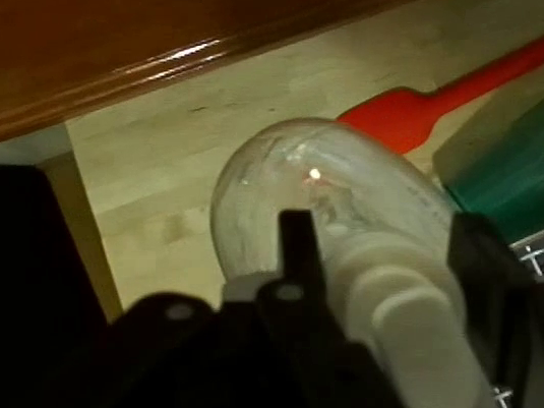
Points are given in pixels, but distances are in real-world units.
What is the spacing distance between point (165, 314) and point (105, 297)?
1343 millimetres

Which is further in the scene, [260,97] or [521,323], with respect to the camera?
[260,97]

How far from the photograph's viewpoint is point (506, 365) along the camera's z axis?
0.138m

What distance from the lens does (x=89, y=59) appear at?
522mm

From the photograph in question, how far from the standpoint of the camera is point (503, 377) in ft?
0.462

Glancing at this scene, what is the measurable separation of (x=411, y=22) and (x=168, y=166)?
255 millimetres

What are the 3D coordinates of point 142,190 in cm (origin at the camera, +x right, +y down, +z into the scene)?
(-11.8, -1.2, 67.8)

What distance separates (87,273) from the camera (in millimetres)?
1448

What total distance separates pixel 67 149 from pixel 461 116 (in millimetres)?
943

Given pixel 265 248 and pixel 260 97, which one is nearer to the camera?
pixel 265 248

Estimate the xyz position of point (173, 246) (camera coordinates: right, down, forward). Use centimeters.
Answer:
(-9.0, 3.9, 67.5)

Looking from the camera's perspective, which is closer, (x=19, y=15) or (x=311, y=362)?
(x=311, y=362)

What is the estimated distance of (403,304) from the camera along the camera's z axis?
0.506ft

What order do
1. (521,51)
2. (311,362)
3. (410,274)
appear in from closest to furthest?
(311,362), (410,274), (521,51)

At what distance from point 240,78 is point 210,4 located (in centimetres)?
15.8

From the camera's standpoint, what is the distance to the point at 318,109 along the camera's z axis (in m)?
0.673

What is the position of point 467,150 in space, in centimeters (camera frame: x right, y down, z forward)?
(17.3, -4.8, 66.8)

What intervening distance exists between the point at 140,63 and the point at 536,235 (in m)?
0.310

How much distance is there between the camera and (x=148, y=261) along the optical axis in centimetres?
67.6

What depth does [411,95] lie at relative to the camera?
66.8cm

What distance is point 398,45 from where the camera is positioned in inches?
26.49

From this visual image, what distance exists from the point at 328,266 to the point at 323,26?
1.283 feet

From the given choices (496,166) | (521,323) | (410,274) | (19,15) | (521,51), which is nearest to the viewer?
(521,323)
